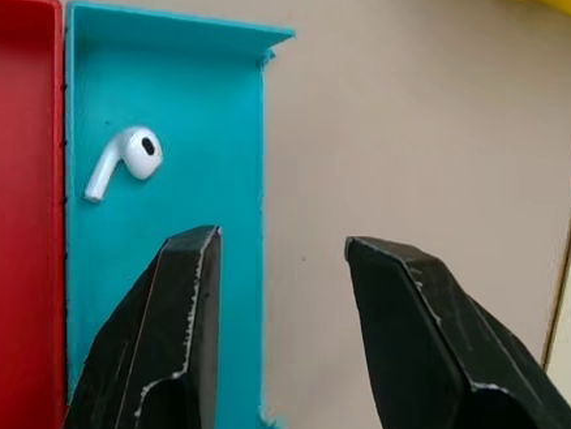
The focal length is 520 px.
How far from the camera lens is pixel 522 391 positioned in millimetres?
64

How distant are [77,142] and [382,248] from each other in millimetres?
115

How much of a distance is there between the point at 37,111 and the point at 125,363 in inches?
4.84

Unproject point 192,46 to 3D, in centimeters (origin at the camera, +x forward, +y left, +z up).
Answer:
(17.2, 3.1, 5.7)

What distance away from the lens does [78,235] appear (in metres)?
0.16

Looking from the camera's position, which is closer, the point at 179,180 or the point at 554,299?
the point at 179,180

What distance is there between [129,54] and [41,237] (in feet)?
0.22

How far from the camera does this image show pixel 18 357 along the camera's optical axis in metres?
0.16

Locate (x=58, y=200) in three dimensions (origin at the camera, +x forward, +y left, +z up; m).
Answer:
(0.138, 0.062, 0.004)

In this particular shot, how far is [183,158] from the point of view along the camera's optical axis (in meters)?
0.18

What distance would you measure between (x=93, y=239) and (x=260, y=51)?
0.09 meters

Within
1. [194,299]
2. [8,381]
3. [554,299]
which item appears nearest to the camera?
[194,299]

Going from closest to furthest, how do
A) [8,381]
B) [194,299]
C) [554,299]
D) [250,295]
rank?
[194,299] → [8,381] → [250,295] → [554,299]

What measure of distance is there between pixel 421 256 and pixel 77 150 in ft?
0.40

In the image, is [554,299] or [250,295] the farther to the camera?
[554,299]

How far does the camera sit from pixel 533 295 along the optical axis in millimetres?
261

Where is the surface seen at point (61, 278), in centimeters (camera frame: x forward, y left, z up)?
(13.9, 6.2, -1.8)

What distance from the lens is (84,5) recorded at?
0.454 ft

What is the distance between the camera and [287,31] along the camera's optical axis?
0.552 ft

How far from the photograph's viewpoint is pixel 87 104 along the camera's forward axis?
163mm

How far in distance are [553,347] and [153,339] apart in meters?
0.26

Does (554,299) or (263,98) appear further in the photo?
(554,299)

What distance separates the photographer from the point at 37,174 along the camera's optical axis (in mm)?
158
